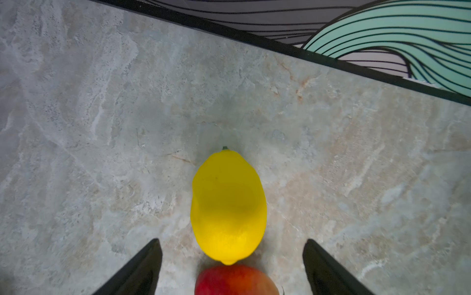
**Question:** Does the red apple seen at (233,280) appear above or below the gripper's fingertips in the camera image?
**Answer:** The red apple seen at (233,280) appears below the gripper's fingertips in the camera image.

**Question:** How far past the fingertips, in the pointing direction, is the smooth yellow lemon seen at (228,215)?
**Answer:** Roughly 2.3 cm.

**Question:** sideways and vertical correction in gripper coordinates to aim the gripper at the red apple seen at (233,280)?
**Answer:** The gripper should go 0.1 cm right and 6.5 cm down.

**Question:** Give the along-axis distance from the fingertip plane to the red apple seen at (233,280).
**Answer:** Estimated 1.6 cm.

